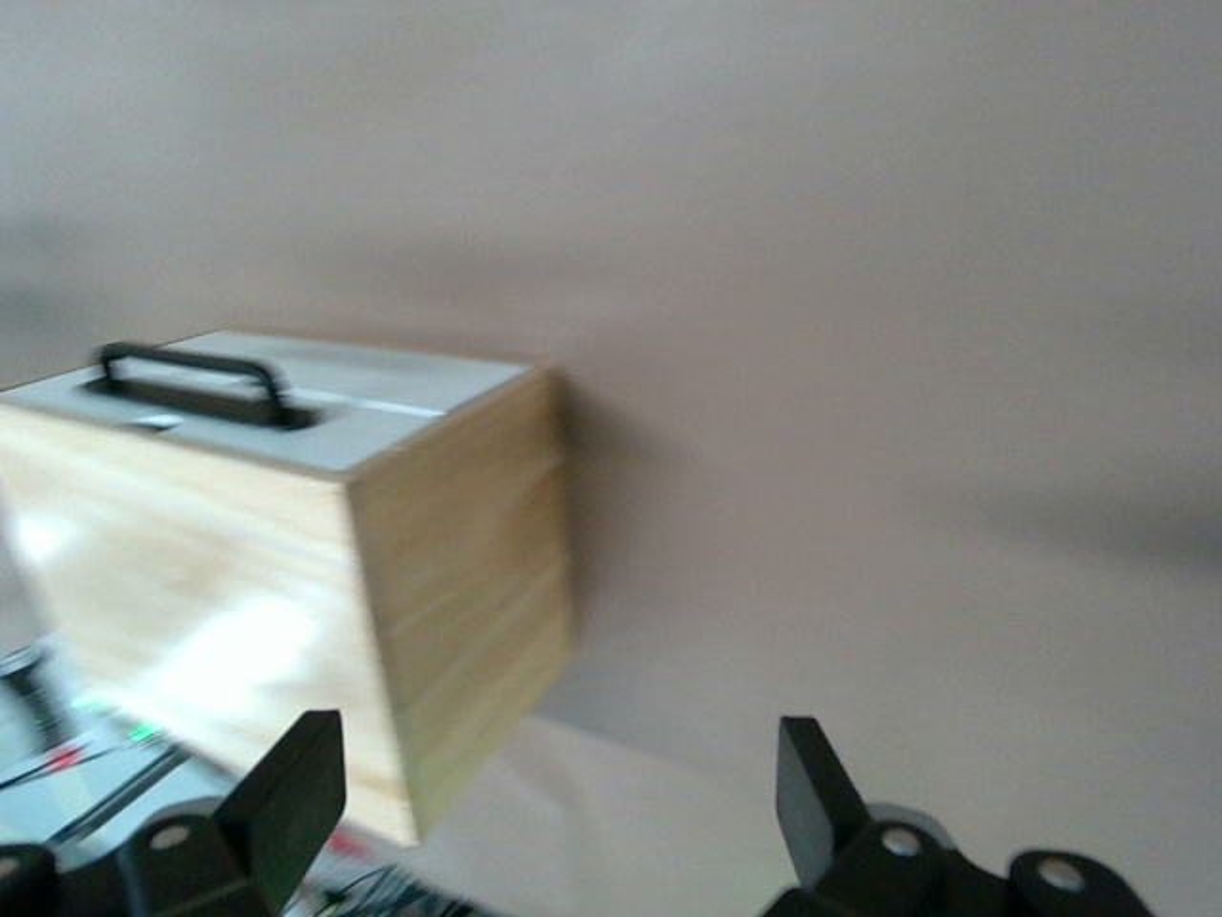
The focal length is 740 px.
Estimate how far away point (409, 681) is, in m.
0.435
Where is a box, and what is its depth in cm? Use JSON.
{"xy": [457, 612], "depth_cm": 47.0}
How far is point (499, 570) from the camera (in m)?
0.507
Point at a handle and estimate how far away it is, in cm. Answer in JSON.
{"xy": [193, 388], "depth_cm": 48.6}
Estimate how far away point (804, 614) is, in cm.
51.5
